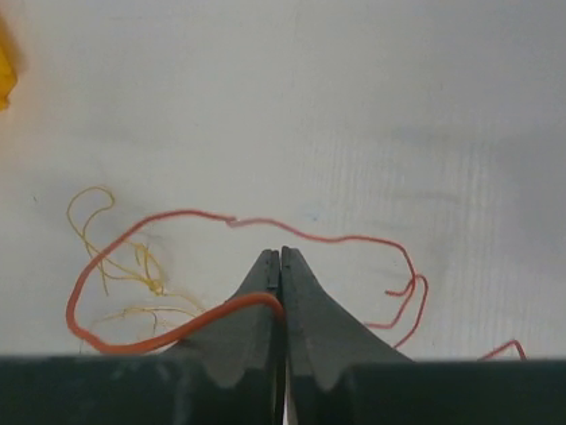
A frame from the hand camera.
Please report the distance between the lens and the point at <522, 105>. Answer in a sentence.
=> The picture puts the point at <522, 105> at a depth of 29.3 centimetres.
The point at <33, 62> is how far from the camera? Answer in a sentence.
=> The point at <33, 62> sits 50.8 centimetres from the camera.
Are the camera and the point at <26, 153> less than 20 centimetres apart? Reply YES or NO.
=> NO
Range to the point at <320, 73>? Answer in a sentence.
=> Relative to the camera, the point at <320, 73> sits at a depth of 35.4 centimetres.
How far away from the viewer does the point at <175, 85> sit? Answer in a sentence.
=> The distance from the camera to the point at <175, 85> is 41.9 centimetres.
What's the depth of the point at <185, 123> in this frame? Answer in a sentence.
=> The distance between the camera and the point at <185, 123> comes out to 41.9 centimetres.
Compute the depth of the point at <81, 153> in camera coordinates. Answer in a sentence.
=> The point at <81, 153> sits 48.7 centimetres from the camera.
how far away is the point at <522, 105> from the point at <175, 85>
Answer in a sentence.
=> A string stretched from the point at <175, 85> to the point at <522, 105> would measure 25.8 centimetres.
